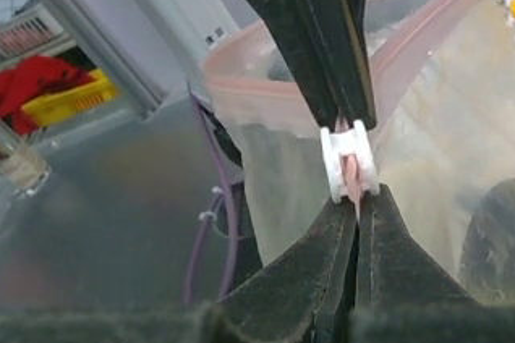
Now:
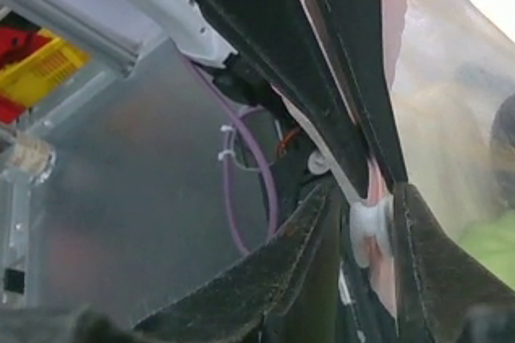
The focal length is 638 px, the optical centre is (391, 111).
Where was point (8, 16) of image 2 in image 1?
[70, 51]
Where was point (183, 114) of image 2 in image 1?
[182, 167]
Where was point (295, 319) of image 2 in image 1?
on the gripper
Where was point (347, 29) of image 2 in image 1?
moved
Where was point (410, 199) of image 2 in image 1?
on the gripper
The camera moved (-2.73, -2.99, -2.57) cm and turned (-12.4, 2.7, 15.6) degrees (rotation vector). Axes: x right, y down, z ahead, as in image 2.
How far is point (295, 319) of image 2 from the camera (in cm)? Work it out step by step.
Same point in image 1: it moves with the camera, so can't triangulate
Estimated depth ≈ 7.9 cm
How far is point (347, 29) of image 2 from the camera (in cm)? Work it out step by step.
Same point in image 1: it moved, so can't triangulate
Estimated depth ≈ 14.7 cm
